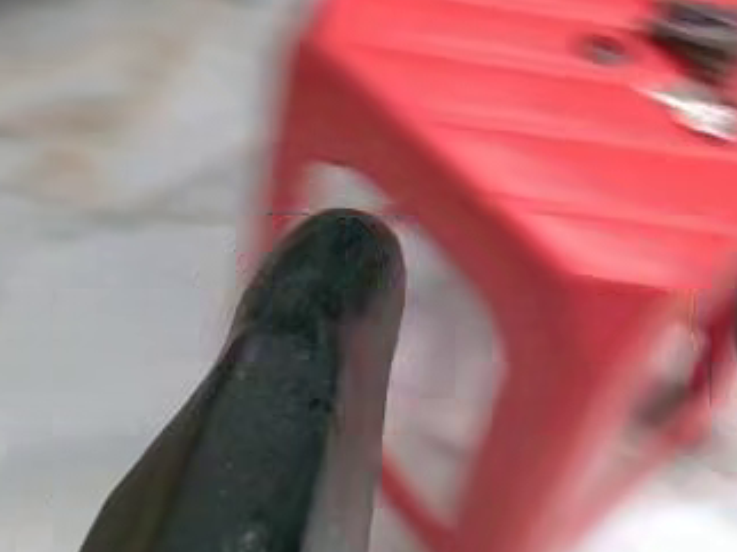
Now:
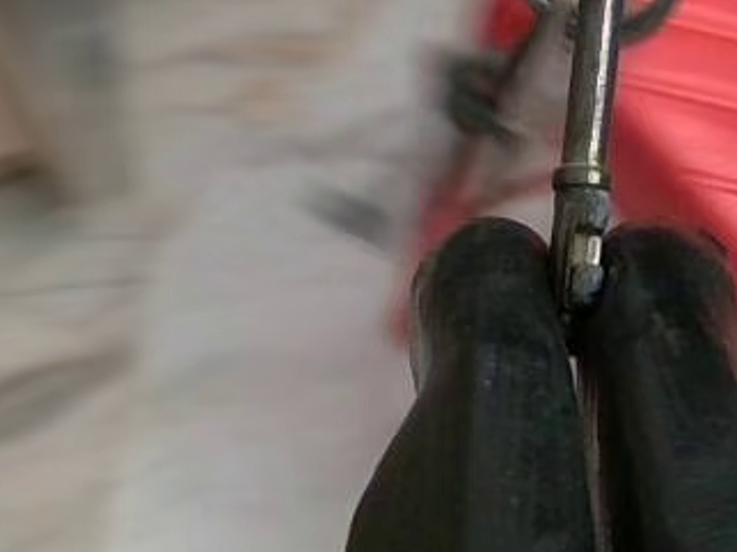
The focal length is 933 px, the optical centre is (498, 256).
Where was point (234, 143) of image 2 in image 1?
[34, 220]
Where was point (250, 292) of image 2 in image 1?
[68, 372]
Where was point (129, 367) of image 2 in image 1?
out of view
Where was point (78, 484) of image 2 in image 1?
out of view
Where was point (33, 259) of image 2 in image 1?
out of view
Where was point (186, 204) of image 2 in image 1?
out of view
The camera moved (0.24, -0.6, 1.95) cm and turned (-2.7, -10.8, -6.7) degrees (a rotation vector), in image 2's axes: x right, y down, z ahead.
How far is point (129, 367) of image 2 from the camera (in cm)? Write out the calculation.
In image 1: out of view, so can't triangulate
Depth: about 83.5 cm
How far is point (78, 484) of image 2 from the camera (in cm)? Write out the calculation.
In image 1: out of view, so can't triangulate
Depth: about 78.9 cm
